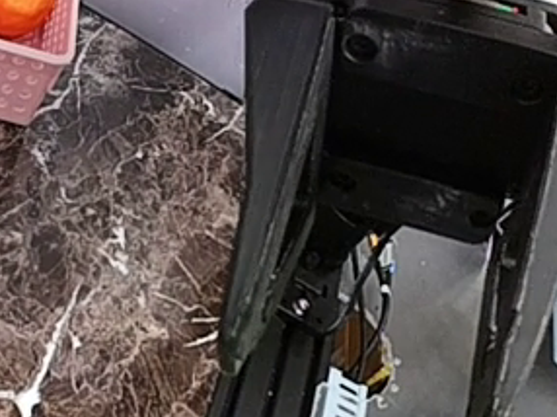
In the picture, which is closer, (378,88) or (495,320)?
(495,320)

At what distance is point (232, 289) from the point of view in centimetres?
12.2

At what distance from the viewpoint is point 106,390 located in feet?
1.34

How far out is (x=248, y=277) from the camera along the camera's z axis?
123mm

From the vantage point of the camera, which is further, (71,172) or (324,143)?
(71,172)

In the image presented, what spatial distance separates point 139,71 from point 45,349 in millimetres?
331

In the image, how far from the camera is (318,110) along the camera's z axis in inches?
6.00

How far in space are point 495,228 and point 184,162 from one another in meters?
0.44

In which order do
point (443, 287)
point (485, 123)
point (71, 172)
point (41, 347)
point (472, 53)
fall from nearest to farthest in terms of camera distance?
point (472, 53)
point (485, 123)
point (41, 347)
point (71, 172)
point (443, 287)

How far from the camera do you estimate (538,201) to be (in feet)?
0.41

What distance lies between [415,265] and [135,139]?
319mm

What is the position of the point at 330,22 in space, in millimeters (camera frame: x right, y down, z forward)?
(12, -41, 145)

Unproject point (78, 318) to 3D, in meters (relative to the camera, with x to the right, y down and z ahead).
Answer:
(-0.134, 0.074, 0.432)

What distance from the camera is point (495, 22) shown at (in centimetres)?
14.6

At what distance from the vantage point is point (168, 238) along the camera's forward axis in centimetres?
52.3

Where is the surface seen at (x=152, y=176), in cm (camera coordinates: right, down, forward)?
(-10.6, -2.7, 55.9)

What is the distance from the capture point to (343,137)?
0.598ft

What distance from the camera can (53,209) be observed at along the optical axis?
1.565 feet

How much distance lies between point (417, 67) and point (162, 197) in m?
0.42

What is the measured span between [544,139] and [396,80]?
0.04 m

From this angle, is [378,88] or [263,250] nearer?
[263,250]

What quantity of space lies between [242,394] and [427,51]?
14.40 inches

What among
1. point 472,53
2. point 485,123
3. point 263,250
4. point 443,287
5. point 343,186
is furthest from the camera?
point 443,287
